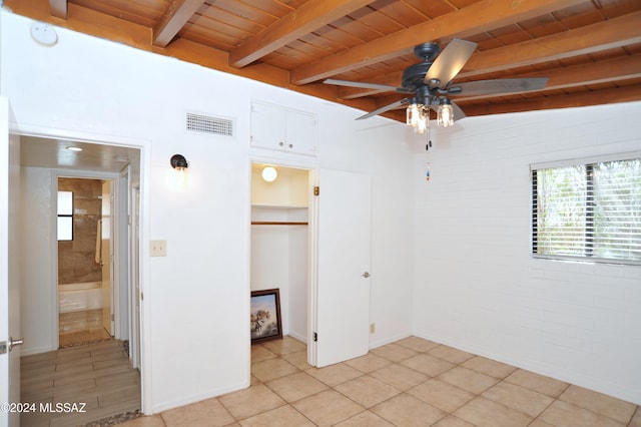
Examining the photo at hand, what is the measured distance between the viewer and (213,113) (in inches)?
117

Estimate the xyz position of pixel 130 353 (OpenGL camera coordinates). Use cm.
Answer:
(-205, -151, -377)

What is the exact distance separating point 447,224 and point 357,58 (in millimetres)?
2447

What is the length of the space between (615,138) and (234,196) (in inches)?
135

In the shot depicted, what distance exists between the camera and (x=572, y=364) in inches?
131

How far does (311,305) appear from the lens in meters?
3.65

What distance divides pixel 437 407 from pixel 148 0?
3.65 m

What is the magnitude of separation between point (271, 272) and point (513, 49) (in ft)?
11.3

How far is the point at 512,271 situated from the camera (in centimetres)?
375

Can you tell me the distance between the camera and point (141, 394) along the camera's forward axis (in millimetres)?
2785

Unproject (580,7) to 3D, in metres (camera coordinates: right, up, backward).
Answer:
(1.57, 1.24, -2.11)

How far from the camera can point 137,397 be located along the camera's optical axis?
2.98 meters

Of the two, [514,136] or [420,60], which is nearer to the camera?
[420,60]

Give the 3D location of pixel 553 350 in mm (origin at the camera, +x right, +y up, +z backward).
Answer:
(2296, -1348, -3443)

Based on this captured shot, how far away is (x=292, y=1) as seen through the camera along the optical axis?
218 cm

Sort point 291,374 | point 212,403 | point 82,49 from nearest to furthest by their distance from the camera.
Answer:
point 82,49, point 212,403, point 291,374

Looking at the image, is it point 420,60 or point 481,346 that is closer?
point 420,60

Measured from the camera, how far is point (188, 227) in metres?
2.85

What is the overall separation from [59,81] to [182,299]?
1762 millimetres

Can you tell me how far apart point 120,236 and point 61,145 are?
1.88 metres

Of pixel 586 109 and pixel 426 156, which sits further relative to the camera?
pixel 426 156

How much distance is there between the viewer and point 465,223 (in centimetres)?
415

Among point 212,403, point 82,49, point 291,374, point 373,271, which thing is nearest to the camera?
point 82,49
